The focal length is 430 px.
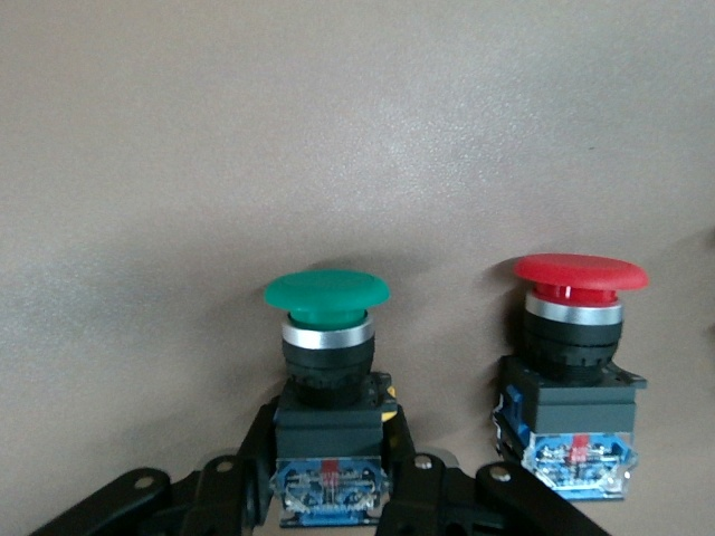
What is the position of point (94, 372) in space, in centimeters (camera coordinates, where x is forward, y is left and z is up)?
(14.9, 9.3, -3.6)

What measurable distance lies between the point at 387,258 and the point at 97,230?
0.320 feet

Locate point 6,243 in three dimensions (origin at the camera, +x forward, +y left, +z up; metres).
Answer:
(0.142, 0.117, 0.009)

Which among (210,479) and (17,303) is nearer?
(210,479)

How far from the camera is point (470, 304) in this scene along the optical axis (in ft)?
0.499

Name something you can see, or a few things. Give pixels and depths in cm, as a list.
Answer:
- green button (325, 335): 12.3 cm

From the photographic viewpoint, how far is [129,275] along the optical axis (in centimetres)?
14.6

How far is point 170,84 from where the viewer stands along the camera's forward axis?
13.8cm

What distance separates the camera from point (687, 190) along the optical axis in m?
0.151

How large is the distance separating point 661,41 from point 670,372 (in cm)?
11.7

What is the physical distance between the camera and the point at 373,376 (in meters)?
0.149

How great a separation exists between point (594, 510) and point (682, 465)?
3.8cm

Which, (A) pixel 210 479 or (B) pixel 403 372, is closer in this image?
(A) pixel 210 479

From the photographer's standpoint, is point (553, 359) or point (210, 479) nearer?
point (210, 479)

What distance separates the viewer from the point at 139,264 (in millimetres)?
145

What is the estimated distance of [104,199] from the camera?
14.2cm

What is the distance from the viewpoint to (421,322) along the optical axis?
0.500 feet

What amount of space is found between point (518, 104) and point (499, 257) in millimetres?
52
